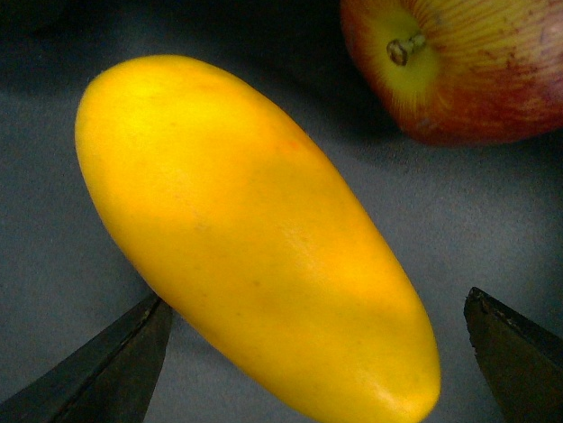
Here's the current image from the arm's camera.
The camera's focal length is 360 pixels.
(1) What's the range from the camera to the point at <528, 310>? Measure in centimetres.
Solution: around 14.8 centimeters
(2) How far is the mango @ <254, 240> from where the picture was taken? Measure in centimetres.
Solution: around 7.5 centimeters
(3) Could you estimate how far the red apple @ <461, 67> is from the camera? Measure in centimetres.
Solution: around 7.7 centimeters
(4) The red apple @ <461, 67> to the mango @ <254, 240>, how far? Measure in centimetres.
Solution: around 5.8 centimeters
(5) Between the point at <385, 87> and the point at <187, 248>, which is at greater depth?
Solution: the point at <385, 87>
